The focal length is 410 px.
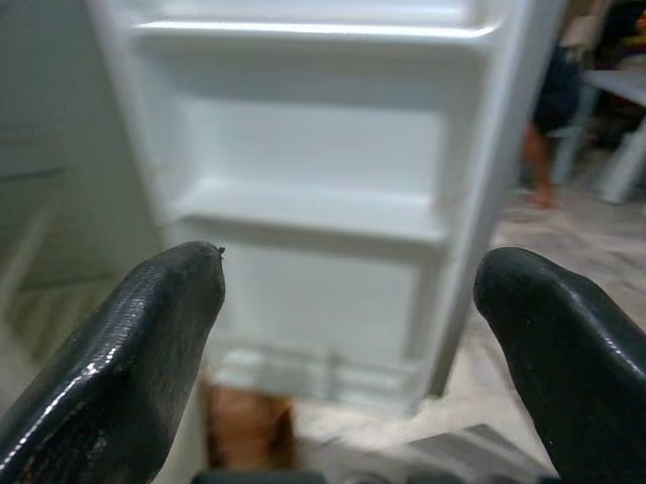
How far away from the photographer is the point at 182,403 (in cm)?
7.9

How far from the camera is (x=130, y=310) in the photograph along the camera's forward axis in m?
0.066

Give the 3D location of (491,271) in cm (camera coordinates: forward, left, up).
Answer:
(9.8, -3.9, -0.7)

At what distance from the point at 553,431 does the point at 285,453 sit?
0.900 metres

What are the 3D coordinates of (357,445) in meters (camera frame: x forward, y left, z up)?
(0.887, -0.068, -0.439)

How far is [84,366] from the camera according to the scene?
58 millimetres

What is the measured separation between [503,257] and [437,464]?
0.918 m

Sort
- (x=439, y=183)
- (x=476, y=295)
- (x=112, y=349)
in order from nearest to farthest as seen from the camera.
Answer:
(x=112, y=349), (x=476, y=295), (x=439, y=183)

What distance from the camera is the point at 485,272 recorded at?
10.0cm

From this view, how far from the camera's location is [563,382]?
0.071m

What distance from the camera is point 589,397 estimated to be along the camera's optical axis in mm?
65

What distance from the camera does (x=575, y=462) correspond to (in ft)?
0.223

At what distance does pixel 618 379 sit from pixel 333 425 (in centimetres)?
94.1

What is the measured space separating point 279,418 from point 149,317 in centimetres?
89.5

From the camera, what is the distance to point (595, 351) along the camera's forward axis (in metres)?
0.065

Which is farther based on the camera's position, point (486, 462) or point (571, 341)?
point (486, 462)

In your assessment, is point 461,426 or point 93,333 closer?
point 93,333

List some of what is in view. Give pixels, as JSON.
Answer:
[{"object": "inner door shelves", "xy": [304, 213]}]
